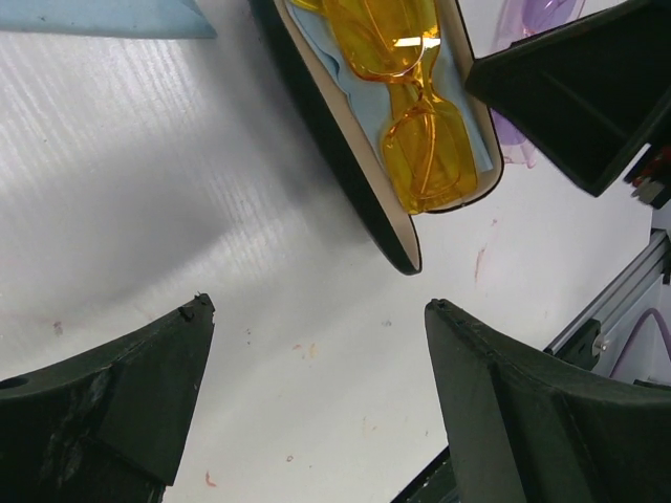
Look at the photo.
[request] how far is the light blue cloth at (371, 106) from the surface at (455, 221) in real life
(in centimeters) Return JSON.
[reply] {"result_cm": 12.5}
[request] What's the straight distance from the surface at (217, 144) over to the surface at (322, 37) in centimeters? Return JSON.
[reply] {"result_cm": 6.8}
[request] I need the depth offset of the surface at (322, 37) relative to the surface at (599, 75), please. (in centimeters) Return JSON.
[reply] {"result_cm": 4.0}
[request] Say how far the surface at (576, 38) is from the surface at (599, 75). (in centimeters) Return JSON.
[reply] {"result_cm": 1.6}
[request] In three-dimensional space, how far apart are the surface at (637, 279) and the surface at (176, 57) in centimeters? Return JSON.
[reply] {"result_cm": 61.8}
